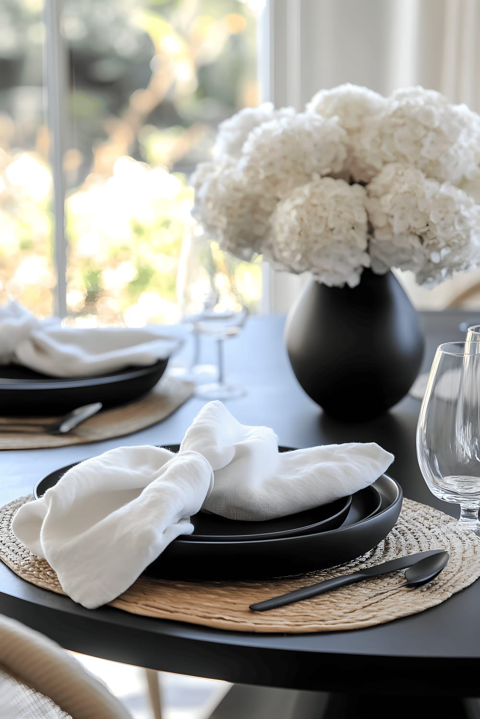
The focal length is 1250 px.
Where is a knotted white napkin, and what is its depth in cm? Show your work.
Pixel: (173, 490)
Edges: (23, 542), (377, 444)
Span in pixels = √((377 - 23)² + (542 - 444)²) = 367 px
Actual span ≈ 27.5 cm
Distance from the camera = focal length × actual span / span in pixels = 1250 × 27.5 / 367 = 93.7 cm
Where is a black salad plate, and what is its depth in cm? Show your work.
Pixel: (275, 550)
Edges: (37, 496), (393, 525)
Span in pixels = √((393 - 37)² + (525 - 496)²) = 357 px
Actual span ≈ 25.6 cm
Distance from the camera = focal length × actual span / span in pixels = 1250 × 25.6 / 357 = 89.6 cm
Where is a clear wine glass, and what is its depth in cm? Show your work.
Pixel: (211, 304)
Edges: (200, 232), (224, 399)
Span in pixels = √((224 - 200)² + (399 - 232)²) = 169 px
Actual span ≈ 20.5 cm
Distance from the camera = focal length × actual span / span in pixels = 1250 × 20.5 / 169 = 151.6 cm
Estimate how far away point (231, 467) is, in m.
0.973
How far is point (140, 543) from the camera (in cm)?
85.6
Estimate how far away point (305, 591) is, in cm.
87.4
